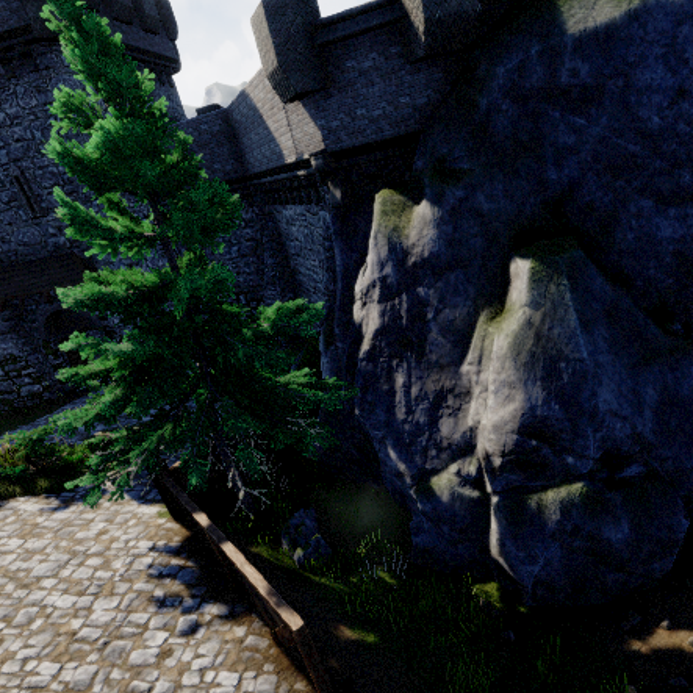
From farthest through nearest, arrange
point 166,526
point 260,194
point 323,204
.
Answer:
point 260,194 → point 323,204 → point 166,526

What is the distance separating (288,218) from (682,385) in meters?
15.6

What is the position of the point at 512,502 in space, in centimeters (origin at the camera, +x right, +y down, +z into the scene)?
(317, 298, 900)

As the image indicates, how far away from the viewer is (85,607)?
9048 mm

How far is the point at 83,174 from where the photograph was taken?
9238 mm

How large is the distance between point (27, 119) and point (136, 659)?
73.1 ft

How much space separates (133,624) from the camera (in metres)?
8.60

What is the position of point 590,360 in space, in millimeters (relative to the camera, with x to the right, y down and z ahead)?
(4282, 253, 8309)

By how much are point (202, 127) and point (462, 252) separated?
16348 mm

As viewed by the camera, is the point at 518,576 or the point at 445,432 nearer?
the point at 518,576

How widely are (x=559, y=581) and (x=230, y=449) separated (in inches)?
321

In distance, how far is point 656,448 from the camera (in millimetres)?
8177

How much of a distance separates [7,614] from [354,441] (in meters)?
7.95

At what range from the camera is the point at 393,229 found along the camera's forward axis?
11.2 meters

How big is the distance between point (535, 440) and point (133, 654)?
756 cm

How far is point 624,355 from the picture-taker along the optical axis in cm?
847

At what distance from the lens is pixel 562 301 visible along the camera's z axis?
8.60 metres

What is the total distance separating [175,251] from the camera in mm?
25190

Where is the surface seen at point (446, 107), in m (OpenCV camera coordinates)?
(2.24, -5.14, 11.11)

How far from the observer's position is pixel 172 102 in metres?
29.7

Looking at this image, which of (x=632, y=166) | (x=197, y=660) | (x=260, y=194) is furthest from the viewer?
(x=260, y=194)

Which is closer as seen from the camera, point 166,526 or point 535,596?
point 535,596

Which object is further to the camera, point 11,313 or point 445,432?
point 11,313
